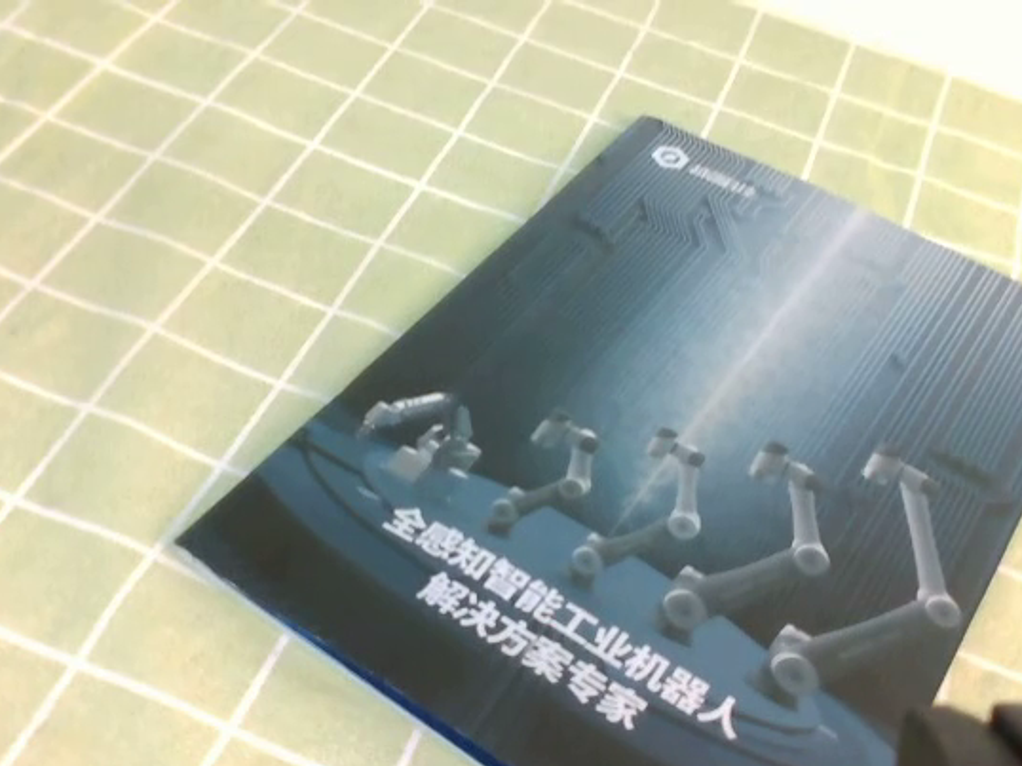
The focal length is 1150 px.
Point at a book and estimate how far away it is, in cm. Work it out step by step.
Pixel: (660, 517)
Endpoints: (375, 361), (958, 644)
Apparent span = sqrt((958 - 375)^2 + (644 - 361)^2) = 648 px
Actual span ≈ 22.6 cm
Depth = focal length * actual span / apparent span = 1150 * 22.6 / 648 = 40.1 cm
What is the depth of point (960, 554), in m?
0.415
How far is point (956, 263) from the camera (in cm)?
50.6
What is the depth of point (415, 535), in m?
0.380
